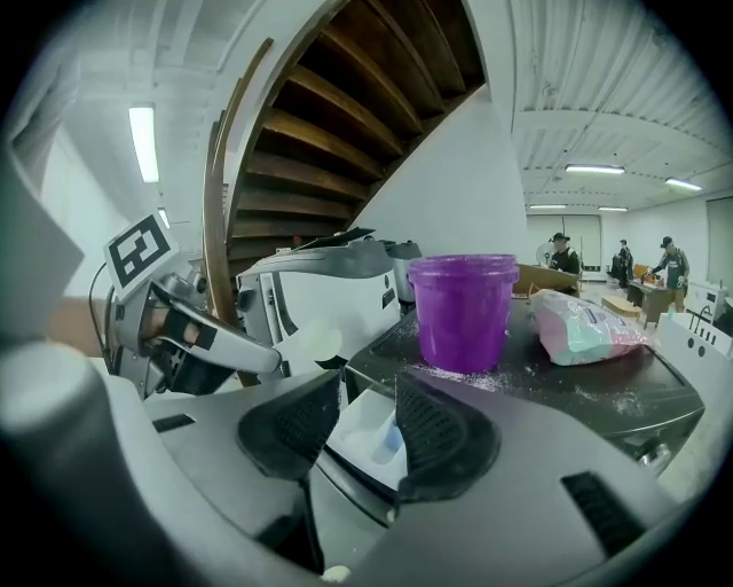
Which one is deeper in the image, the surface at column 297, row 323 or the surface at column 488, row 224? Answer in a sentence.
My answer is the surface at column 488, row 224.

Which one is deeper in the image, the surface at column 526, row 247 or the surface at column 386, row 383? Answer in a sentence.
My answer is the surface at column 526, row 247.

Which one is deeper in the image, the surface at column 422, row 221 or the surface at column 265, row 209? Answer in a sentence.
My answer is the surface at column 422, row 221.

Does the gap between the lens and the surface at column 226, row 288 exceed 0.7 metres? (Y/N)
Y.

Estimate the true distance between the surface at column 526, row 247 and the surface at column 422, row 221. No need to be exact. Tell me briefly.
0.97 metres or so.

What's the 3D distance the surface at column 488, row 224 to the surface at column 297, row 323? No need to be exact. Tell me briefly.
About 1.59 metres.

